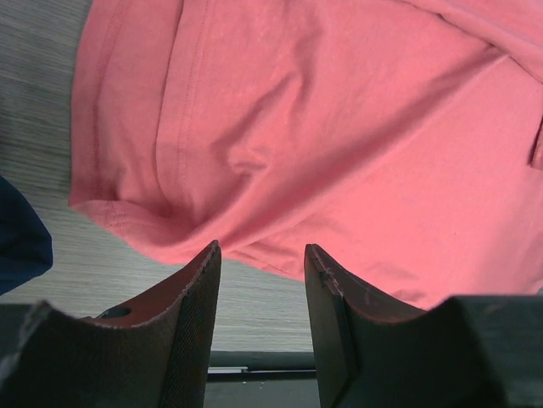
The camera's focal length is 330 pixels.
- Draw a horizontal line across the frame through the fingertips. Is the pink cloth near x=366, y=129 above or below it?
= above
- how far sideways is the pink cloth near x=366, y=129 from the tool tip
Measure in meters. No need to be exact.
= 0.09 to the right
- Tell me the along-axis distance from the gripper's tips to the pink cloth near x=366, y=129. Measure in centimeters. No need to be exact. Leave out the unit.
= 16
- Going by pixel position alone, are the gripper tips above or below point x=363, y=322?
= above
